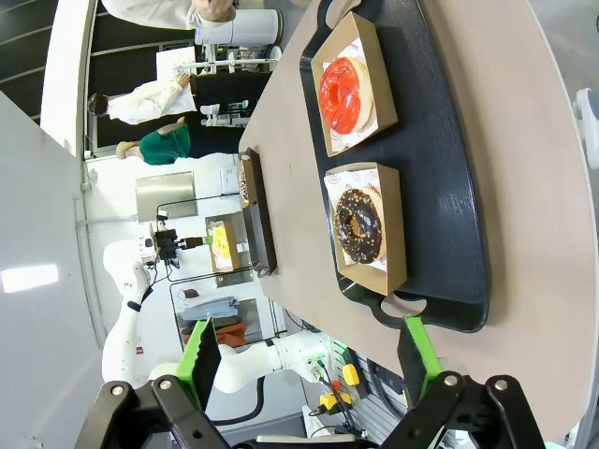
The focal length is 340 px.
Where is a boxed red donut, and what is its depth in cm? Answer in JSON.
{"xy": [357, 107], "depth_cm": 35.3}
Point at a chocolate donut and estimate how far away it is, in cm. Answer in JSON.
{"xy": [354, 210], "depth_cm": 39.5}
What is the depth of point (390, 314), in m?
0.40
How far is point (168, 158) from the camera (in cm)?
274.4
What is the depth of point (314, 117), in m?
0.49
